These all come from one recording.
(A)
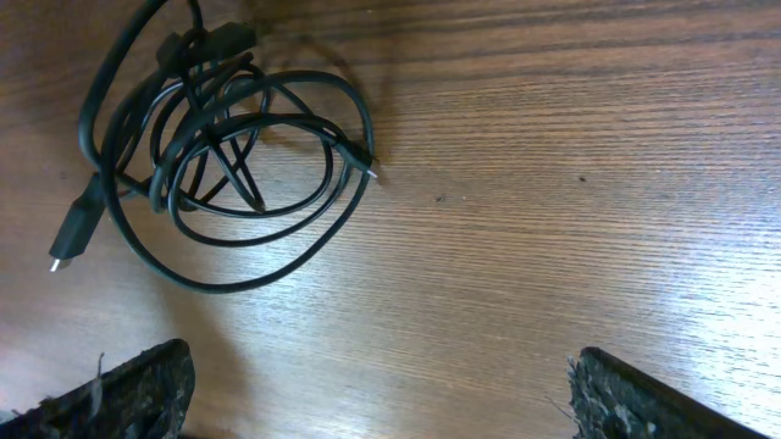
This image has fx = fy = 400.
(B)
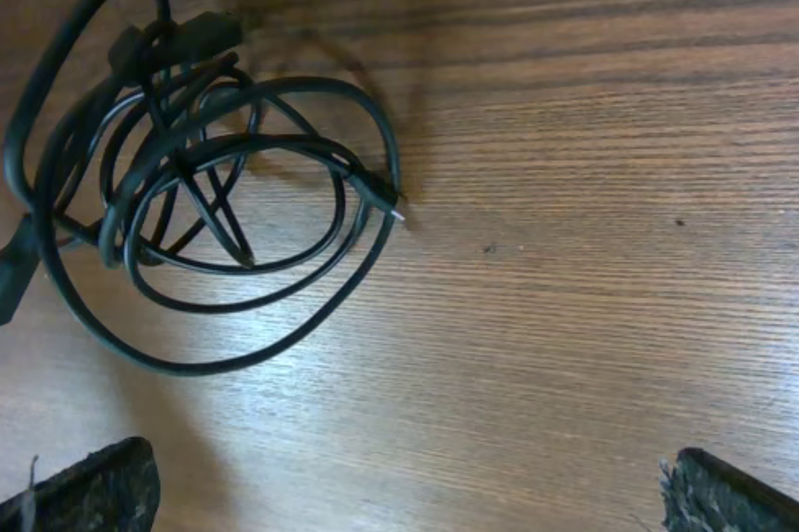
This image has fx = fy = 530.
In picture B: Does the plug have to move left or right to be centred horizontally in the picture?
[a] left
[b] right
b
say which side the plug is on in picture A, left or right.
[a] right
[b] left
b
